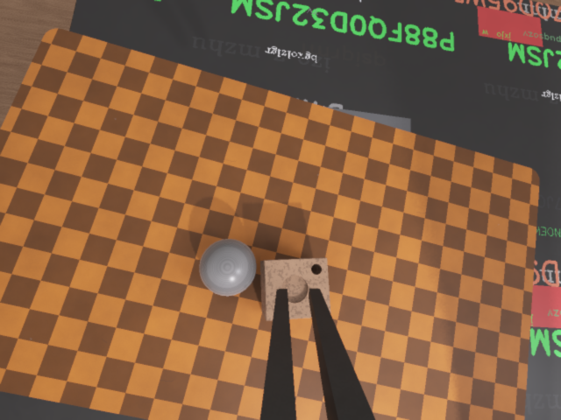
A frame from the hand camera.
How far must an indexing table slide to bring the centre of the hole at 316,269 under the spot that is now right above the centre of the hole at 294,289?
0.028 meters

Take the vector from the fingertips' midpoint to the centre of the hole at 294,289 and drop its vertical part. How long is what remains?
0.023 meters

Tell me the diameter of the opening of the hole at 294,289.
0.025 meters

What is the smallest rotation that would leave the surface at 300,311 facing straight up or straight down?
0 degrees

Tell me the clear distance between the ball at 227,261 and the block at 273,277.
0.006 meters

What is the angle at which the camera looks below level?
77 degrees

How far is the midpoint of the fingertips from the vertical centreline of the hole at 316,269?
0.044 meters

